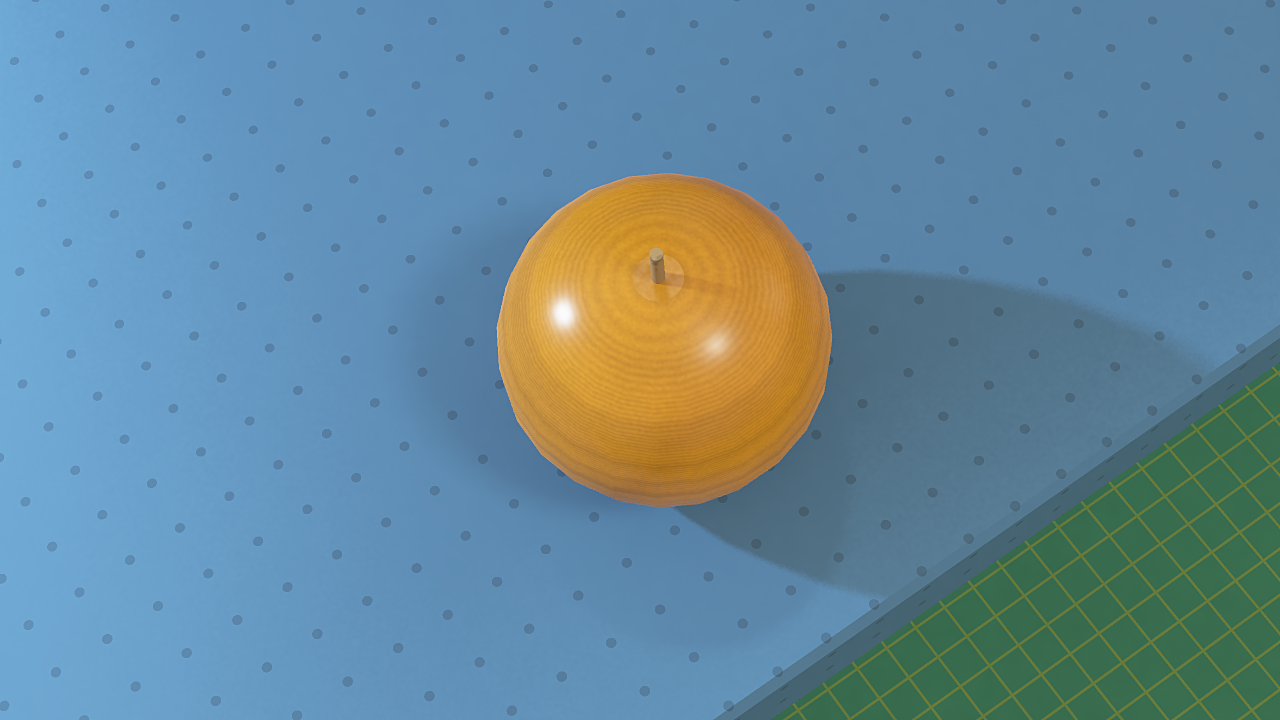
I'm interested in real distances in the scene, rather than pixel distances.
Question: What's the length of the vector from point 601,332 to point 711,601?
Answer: 7.0 cm

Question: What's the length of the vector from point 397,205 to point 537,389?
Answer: 8.4 cm

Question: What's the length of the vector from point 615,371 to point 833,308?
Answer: 7.8 cm

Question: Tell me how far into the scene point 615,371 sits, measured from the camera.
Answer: 36.3 cm

